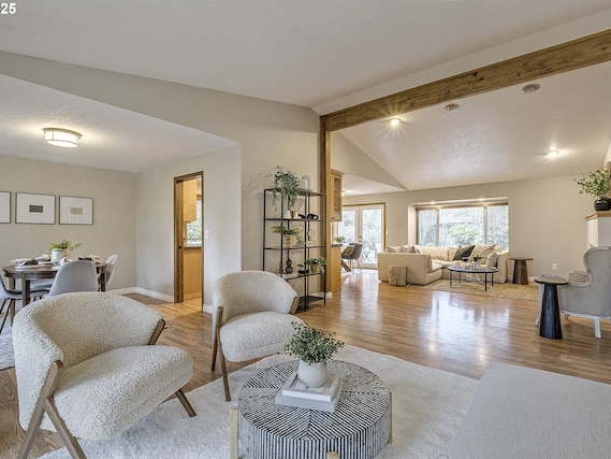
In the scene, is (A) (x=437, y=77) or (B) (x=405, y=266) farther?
(B) (x=405, y=266)

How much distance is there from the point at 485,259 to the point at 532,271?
52.7 inches

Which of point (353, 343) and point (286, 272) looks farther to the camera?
point (286, 272)

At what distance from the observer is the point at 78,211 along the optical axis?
540 centimetres

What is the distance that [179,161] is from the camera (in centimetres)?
516

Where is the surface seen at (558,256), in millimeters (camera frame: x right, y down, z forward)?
(5533, 587, 7035)

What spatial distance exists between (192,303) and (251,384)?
372 centimetres

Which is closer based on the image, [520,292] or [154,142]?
[154,142]

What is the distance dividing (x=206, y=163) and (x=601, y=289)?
4.93 metres

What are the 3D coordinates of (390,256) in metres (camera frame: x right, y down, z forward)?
(1.87, 0.59, 7.17)

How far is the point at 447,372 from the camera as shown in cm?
252

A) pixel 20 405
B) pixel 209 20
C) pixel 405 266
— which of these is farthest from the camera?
pixel 405 266

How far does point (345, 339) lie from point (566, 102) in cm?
452

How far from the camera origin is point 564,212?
22.9ft

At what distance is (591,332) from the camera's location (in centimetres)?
348

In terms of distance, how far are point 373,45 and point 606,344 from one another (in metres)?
3.68

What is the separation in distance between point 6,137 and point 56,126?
0.86 m

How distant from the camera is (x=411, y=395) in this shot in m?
2.18

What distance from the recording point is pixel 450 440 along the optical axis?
1700 millimetres

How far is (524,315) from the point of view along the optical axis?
169 inches

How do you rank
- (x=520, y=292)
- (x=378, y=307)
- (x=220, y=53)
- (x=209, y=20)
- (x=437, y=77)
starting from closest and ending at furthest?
(x=209, y=20) → (x=220, y=53) → (x=437, y=77) → (x=378, y=307) → (x=520, y=292)

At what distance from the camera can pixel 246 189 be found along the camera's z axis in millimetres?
4270

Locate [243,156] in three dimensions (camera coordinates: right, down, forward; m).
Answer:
(-0.80, -0.94, 4.23)
